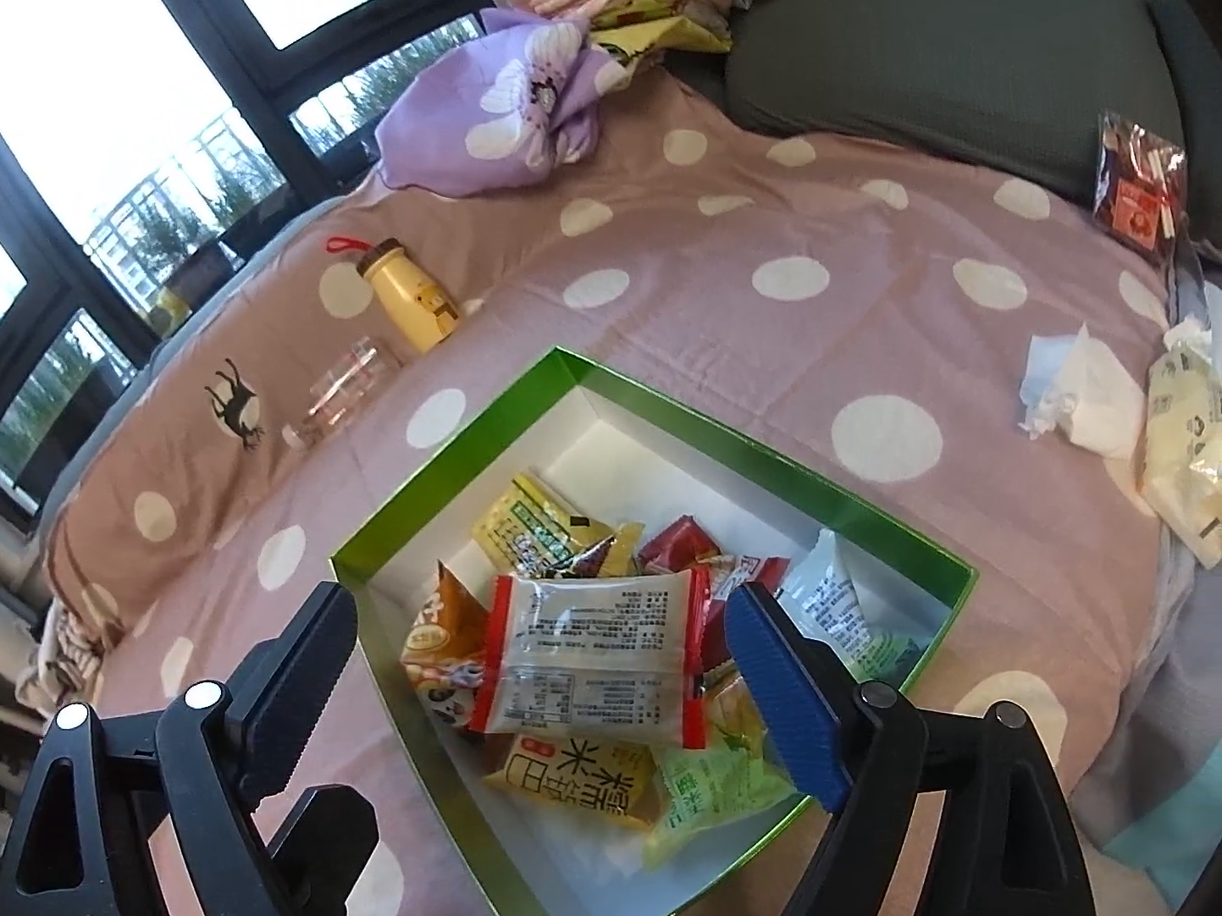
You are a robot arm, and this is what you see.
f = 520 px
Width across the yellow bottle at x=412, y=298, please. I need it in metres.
0.068 metres

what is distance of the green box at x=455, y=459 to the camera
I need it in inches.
12.5 inches

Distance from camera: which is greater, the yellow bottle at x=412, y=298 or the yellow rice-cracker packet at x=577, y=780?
the yellow bottle

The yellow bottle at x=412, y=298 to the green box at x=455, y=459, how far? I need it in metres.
0.310 metres

